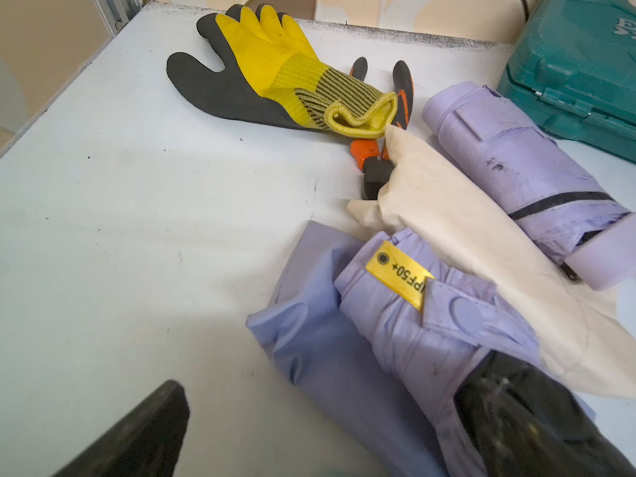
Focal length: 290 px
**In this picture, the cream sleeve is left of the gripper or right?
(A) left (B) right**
B

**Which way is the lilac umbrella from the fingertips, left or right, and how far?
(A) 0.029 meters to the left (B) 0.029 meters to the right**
B

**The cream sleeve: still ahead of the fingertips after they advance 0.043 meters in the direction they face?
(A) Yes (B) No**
A

